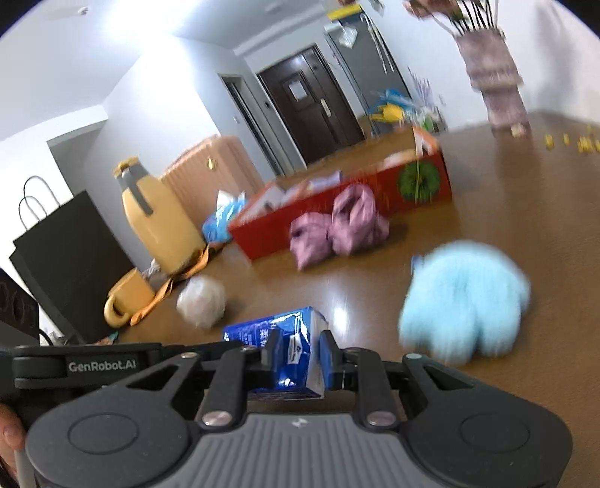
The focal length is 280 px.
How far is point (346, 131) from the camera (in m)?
4.25
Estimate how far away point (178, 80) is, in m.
2.26
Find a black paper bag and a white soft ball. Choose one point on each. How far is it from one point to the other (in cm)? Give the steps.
Black paper bag: pixel (63, 255), depth ≈ 45.4 cm
White soft ball: pixel (202, 304), depth ≈ 31.0 cm
Gap in the image plane ≈ 42.3 cm
Depth gap = 45.4 - 31.0 = 14.4 cm
Total distance = sqrt(gap in the image plane^2 + depth gap^2) = sqrt(42.3^2 + 14.4^2) = 44.7 cm
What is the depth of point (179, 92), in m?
2.34
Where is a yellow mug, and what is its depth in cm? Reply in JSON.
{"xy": [127, 300], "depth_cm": 51.8}
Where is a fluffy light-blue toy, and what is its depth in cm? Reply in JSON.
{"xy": [465, 300], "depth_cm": 14.8}
